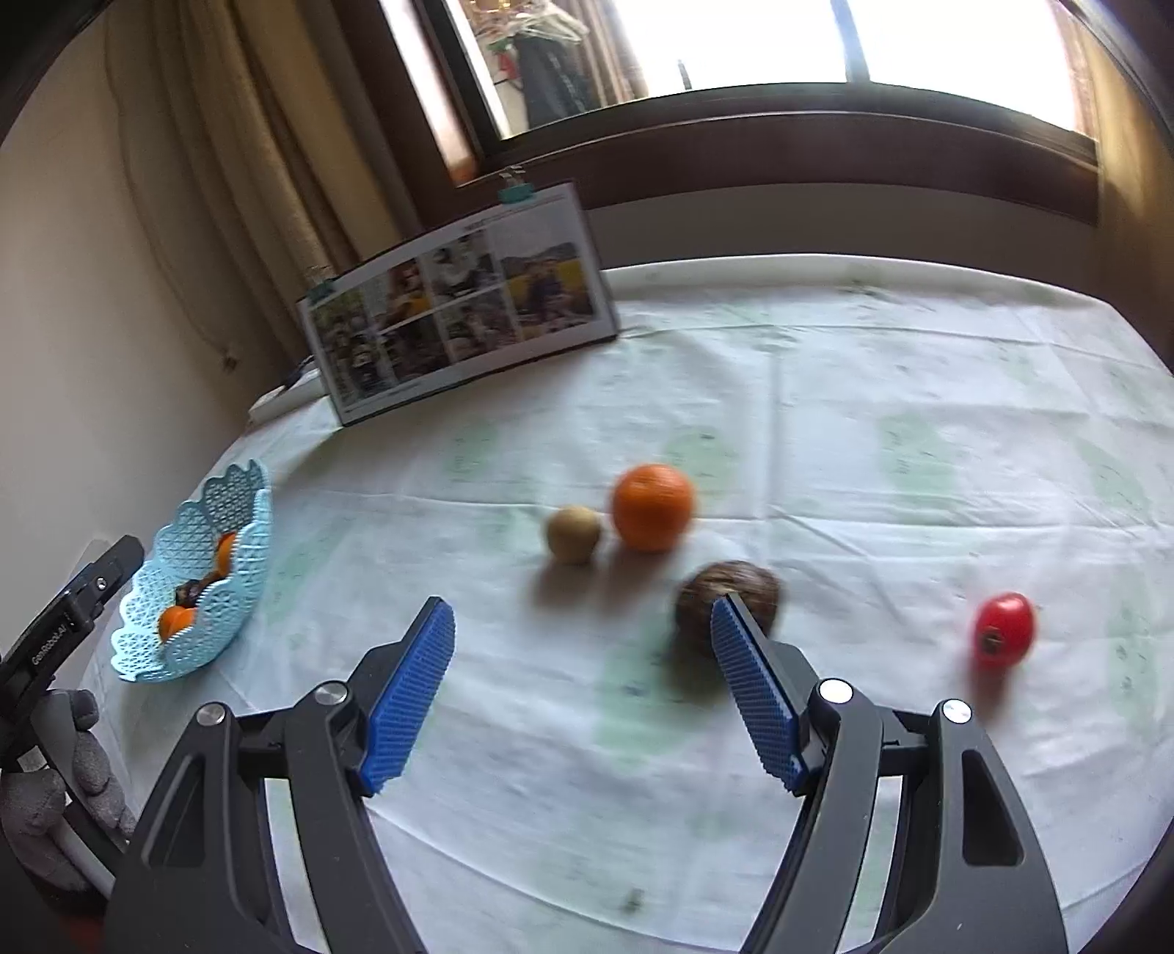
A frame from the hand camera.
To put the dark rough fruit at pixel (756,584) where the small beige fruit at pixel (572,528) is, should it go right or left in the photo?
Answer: left
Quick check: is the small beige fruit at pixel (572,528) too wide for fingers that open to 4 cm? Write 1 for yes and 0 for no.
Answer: 0
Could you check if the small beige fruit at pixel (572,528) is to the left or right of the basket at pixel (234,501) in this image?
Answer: right
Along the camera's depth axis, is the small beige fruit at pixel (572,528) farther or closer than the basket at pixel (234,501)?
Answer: closer
